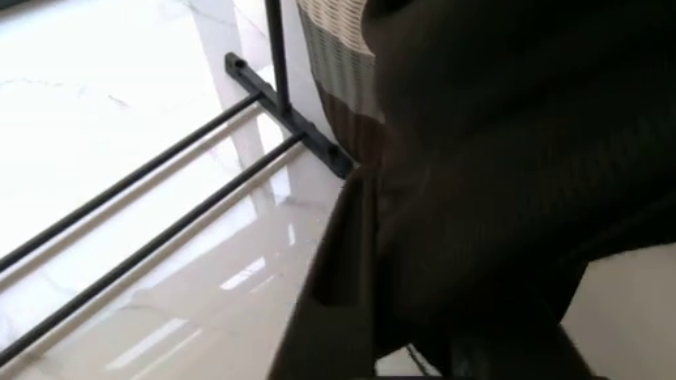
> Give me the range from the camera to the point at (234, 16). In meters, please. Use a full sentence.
Looking through the camera, the point at (234, 16) is about 0.994 meters away.
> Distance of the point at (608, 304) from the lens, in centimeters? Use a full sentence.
Measured from the camera, the point at (608, 304) is 76.7 centimeters away.
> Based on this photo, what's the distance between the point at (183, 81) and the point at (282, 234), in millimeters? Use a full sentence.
A string stretched from the point at (183, 81) to the point at (282, 234) would measure 391 millimeters.
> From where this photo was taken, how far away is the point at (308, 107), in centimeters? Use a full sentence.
In camera coordinates, the point at (308, 107) has a depth of 89.3 centimeters.
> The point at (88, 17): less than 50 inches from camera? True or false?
true
